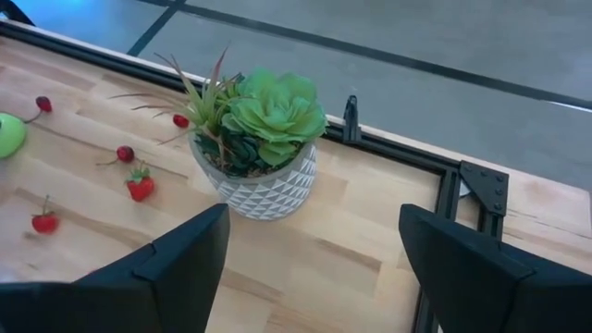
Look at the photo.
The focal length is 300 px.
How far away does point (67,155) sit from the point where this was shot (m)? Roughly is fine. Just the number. 0.44
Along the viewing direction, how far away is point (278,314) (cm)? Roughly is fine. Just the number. 34
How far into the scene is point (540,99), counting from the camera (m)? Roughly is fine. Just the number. 1.56
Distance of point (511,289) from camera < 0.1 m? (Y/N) Y
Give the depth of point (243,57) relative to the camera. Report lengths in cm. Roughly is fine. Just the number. 173
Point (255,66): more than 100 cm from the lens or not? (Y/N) Y
